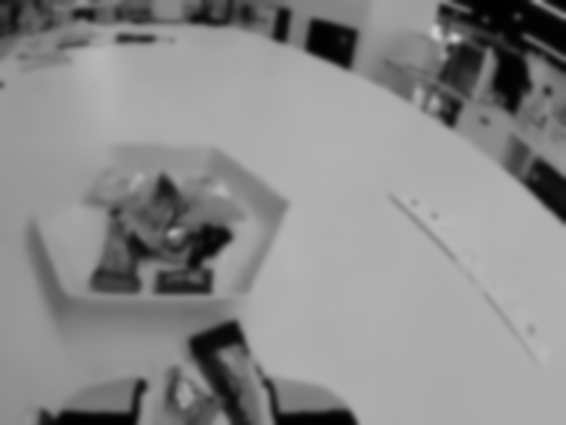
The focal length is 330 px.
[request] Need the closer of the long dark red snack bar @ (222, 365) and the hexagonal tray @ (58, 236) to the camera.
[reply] long dark red snack bar
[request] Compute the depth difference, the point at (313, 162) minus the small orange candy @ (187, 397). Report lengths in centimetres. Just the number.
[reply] 29.3
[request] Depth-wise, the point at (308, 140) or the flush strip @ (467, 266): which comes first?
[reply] flush strip @ (467, 266)
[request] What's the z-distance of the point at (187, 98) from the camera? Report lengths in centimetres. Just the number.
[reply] 55.7
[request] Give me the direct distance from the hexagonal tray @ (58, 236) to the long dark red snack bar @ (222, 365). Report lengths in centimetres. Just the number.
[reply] 17.1
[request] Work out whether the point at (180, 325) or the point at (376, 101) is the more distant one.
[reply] point at (376, 101)
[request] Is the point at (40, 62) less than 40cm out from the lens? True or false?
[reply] False
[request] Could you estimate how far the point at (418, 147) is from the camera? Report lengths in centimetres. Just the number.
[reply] 65.5
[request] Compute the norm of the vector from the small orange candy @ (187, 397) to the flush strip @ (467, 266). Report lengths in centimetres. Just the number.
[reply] 34.5
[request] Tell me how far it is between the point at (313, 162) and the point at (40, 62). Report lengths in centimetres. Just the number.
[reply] 80.9
